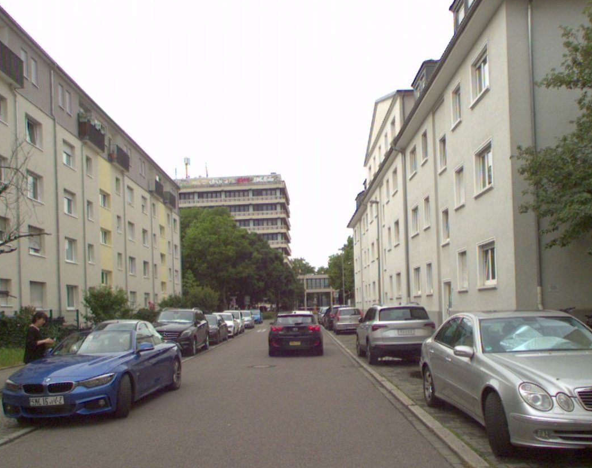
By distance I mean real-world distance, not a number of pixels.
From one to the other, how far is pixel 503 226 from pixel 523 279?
1813 mm

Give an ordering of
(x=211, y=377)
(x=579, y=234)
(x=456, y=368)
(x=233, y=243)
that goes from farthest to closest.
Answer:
(x=233, y=243) > (x=579, y=234) > (x=211, y=377) > (x=456, y=368)

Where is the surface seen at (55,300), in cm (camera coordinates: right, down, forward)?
(-1296, 363, 2912)

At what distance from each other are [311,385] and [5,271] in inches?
760

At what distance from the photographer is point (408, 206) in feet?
101

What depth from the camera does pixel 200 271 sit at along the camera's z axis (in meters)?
73.3

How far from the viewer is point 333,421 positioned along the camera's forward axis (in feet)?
23.4

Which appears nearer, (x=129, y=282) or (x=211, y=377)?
(x=211, y=377)

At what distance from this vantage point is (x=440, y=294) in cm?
2419

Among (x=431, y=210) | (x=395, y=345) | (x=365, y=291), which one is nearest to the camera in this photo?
(x=395, y=345)

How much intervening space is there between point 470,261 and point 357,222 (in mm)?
37282

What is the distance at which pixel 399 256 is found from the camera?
32323 millimetres

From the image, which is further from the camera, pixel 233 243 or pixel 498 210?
pixel 233 243

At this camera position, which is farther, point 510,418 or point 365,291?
point 365,291

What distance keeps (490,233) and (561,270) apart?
2623 mm

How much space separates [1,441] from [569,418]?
6.62 m

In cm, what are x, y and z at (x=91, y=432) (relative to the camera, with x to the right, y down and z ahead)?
(-272, 262, 702)

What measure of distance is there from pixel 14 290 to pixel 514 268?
21.4 metres

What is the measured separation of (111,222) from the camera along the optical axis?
39.0 m

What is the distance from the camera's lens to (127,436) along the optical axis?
6691 mm

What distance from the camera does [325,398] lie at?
9.00 m

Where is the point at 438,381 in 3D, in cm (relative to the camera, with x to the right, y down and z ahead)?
(203, 208, 762)

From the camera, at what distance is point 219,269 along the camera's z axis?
78.0m
